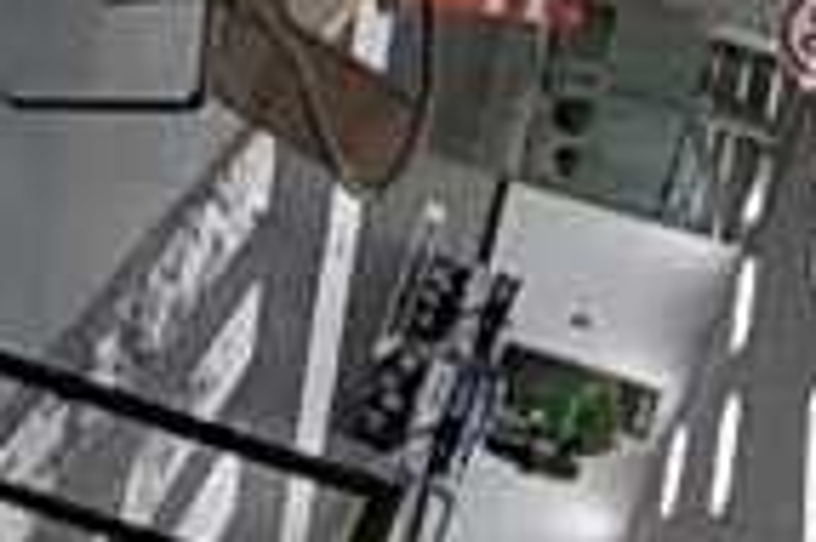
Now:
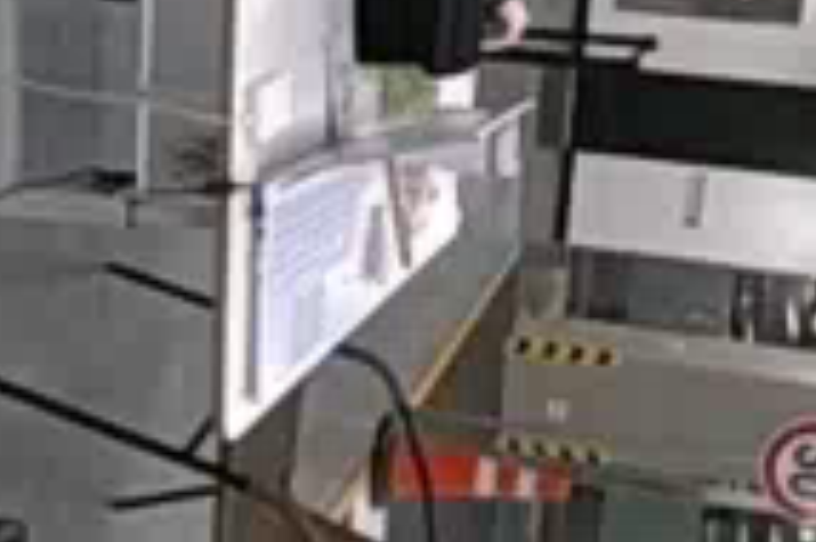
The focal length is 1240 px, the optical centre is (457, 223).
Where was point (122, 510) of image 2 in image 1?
[111, 4]
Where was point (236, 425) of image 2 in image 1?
out of view
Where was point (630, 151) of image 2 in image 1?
out of view
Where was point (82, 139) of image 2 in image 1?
out of view
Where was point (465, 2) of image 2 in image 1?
out of view
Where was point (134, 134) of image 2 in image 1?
out of view
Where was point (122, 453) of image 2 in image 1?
out of view
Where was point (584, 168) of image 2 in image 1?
out of view
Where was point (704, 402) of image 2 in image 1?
out of view
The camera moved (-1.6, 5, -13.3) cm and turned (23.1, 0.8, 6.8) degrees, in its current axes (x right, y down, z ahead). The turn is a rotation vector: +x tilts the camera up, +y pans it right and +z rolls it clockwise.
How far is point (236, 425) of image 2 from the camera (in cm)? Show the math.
In image 1: out of view, so can't triangulate
Estimated depth ≈ 128.4 cm
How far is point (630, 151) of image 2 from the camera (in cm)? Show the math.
In image 1: out of view, so can't triangulate
Estimated depth ≈ 975.3 cm
